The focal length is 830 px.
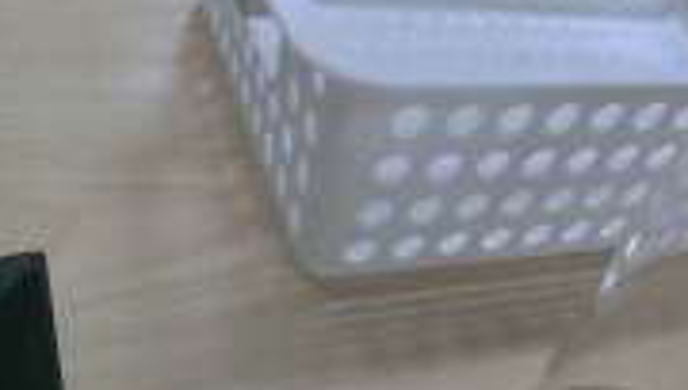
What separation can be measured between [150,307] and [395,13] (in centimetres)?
18.9

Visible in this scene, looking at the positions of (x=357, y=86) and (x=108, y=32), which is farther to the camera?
(x=108, y=32)

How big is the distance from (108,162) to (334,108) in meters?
0.094

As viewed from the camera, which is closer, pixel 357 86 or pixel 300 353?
pixel 357 86

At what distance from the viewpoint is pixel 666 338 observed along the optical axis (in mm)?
140

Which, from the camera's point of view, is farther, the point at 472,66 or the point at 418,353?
the point at 472,66

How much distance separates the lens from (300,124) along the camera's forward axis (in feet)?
0.680

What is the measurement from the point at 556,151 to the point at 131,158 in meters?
0.124

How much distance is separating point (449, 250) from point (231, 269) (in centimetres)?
6.0

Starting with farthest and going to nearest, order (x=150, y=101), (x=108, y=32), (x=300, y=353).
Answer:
(x=108, y=32), (x=150, y=101), (x=300, y=353)

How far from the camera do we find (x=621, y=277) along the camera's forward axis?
0.522 ft

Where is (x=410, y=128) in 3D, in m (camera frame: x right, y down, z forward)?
(0.015, -0.015, 0.190)

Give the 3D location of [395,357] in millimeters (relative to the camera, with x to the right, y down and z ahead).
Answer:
(14, 43, 217)

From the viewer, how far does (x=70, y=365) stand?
194 mm

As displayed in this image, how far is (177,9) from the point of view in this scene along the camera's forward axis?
32.0 centimetres

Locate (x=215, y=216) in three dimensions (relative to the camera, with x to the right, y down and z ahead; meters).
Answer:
(-0.037, 0.006, 0.241)

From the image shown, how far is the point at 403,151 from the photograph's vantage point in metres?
0.195

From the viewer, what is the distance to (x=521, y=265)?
0.255 meters

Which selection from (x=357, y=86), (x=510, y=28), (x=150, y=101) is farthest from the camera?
(x=510, y=28)

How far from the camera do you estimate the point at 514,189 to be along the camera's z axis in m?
0.219

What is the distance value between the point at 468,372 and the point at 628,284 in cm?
7.4

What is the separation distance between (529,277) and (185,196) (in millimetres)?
106

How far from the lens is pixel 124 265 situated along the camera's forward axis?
22.0 cm
